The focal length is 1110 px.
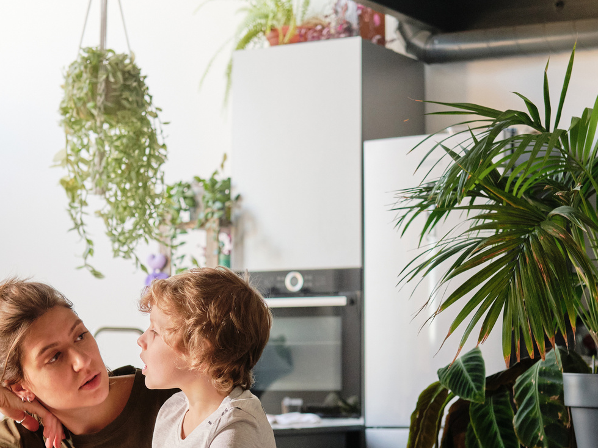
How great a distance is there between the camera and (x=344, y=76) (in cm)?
462

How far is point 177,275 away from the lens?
1928 millimetres

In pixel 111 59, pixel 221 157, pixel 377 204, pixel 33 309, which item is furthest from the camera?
pixel 221 157

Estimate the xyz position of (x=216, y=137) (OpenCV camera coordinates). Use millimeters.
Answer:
(-397, -417, 5387)

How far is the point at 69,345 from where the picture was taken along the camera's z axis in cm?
204

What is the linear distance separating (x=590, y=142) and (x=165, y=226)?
2634mm

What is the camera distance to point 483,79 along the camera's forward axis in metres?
5.02

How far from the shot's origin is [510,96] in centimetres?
493

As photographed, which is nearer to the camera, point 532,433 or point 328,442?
point 532,433

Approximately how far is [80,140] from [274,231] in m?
1.12

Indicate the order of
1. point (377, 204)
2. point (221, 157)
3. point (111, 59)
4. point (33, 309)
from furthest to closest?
point (221, 157), point (377, 204), point (111, 59), point (33, 309)

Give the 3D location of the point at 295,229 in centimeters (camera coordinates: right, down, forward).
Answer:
(-1, 2, 466)

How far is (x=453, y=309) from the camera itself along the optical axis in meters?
4.28

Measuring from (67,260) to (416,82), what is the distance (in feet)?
6.41

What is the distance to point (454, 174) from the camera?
2699 mm

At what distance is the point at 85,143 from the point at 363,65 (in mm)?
1314

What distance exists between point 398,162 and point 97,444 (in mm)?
2549

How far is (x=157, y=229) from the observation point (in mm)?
5011

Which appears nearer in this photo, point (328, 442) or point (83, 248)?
point (328, 442)

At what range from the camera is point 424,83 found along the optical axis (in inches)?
204

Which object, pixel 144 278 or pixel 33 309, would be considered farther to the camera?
pixel 144 278

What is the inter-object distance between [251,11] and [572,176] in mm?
2621

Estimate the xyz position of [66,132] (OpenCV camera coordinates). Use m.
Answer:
(-0.79, -0.31, 3.83)
